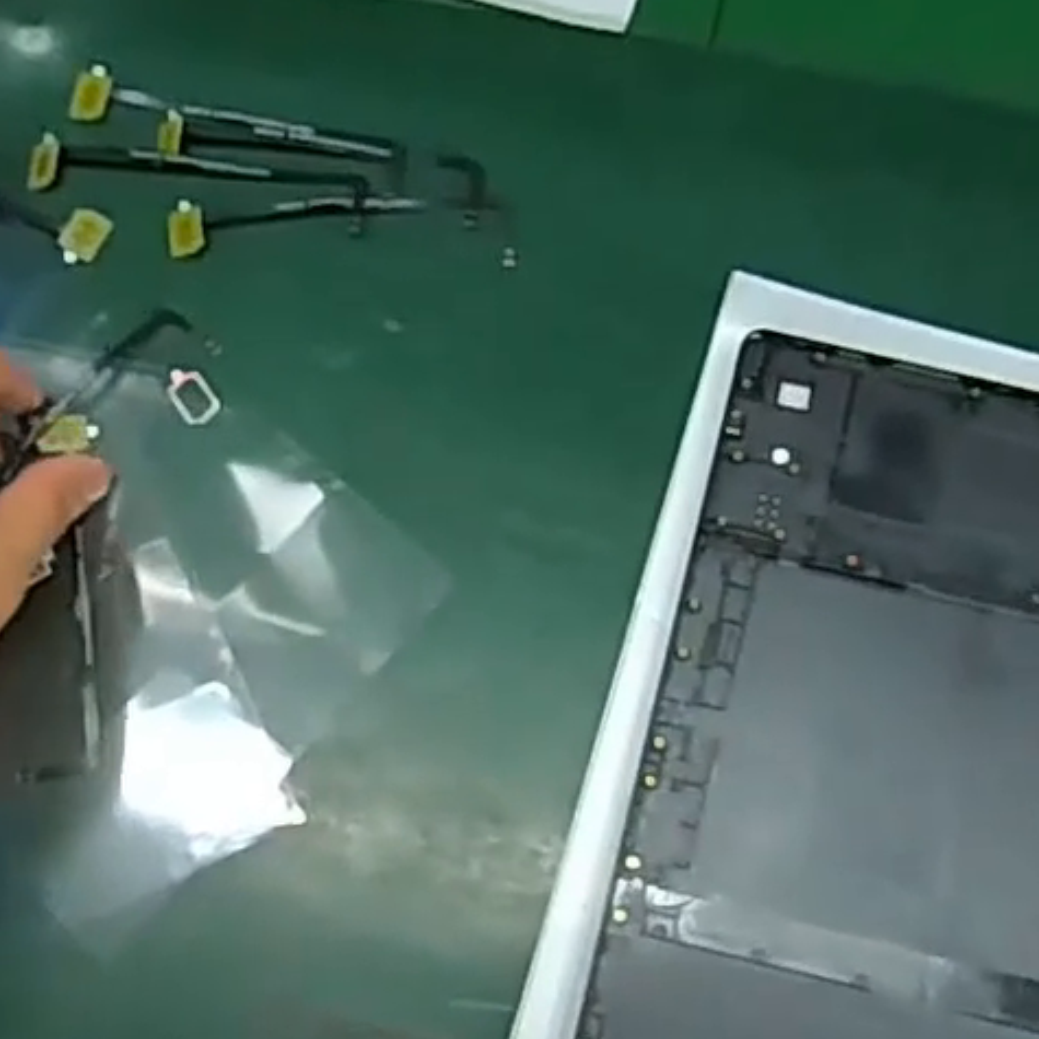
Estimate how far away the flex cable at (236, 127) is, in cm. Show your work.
Edges: (68, 94), (393, 180)
Real size ≈ 10.4 cm
Size in pixels = √((393 - 68)² + (180 - 94)²) = 336 px
Focal length ≈ 1300 px
Distance from the camera = focal length · real size / size in pixels = 1300 · 10.4 / 336 = 40.2 cm
